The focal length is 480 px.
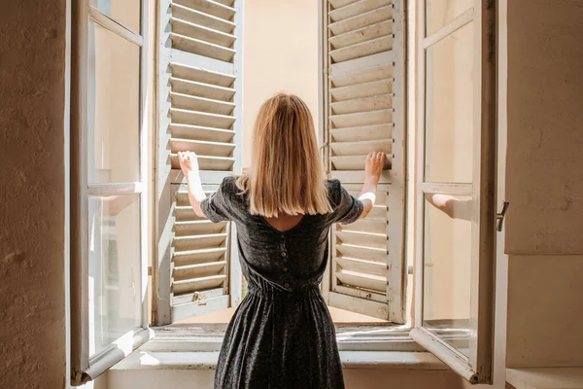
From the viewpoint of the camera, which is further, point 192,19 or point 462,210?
point 192,19

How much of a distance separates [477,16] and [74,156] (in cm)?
118

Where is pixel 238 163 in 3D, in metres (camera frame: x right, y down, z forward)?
(-0.23, -0.13, 2.08)

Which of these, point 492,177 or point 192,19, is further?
point 192,19

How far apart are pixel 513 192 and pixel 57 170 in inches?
51.9

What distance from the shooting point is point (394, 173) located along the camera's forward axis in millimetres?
1911

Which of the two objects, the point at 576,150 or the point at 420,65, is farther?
the point at 420,65

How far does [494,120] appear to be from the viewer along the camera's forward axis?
1.31 meters

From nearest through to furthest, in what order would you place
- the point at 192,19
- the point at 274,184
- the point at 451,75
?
1. the point at 274,184
2. the point at 451,75
3. the point at 192,19

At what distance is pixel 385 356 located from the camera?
1765 millimetres

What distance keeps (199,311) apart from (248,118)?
10.8ft

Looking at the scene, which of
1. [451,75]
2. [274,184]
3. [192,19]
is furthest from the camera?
[192,19]

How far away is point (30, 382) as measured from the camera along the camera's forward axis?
1.37 meters

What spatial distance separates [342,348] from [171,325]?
0.71 metres

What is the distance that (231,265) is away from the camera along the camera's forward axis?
81.8 inches

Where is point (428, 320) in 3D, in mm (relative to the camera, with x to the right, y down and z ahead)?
(488, 447, 1710)

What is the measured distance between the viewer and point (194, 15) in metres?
1.96

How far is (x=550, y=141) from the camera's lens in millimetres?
1430

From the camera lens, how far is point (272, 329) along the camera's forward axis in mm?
1387

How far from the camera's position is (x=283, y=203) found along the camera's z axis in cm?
129

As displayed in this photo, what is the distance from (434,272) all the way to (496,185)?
0.48 m

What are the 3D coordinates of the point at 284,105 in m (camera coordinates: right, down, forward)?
(-0.02, -0.24, 1.33)

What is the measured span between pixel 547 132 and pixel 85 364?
4.95 ft
